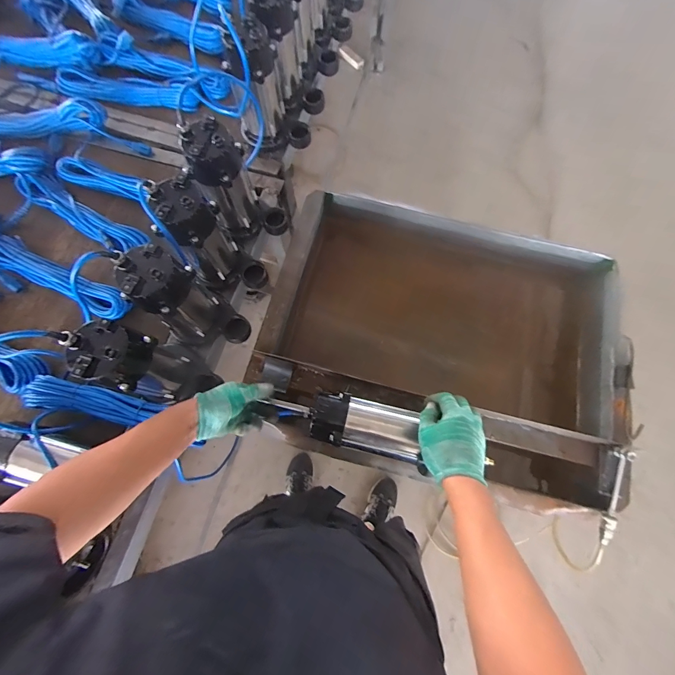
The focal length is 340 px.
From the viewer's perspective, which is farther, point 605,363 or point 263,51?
point 605,363

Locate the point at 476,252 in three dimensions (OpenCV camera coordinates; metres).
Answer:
(0.322, -0.196, 0.783)

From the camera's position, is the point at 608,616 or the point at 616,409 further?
the point at 608,616

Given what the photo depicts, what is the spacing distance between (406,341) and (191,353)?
1.623ft

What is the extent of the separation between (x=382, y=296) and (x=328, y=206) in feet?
0.84

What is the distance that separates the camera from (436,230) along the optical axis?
2.594ft

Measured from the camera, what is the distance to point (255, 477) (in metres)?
1.39

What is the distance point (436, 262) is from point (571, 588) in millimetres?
1276

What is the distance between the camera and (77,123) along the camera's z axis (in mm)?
823

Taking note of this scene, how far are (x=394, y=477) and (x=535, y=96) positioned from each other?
6.852 ft

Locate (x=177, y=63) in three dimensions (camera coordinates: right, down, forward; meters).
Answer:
(-0.416, -0.711, 0.876)

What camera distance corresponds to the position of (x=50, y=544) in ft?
1.07

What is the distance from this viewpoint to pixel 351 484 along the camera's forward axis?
4.298ft

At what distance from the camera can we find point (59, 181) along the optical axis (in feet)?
2.57

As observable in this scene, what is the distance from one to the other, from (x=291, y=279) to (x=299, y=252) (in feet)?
0.21

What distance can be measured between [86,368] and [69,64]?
865 mm

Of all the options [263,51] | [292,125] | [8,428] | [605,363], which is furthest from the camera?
[292,125]

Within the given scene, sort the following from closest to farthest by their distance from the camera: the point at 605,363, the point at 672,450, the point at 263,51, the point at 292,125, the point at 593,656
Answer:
the point at 263,51 → the point at 605,363 → the point at 292,125 → the point at 593,656 → the point at 672,450

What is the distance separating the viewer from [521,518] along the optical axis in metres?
1.29

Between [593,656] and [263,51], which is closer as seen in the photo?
[263,51]

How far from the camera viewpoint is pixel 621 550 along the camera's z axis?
1192mm

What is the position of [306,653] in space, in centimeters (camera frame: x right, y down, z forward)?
(-2.1, 22.2, 23.7)

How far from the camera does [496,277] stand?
0.81 meters
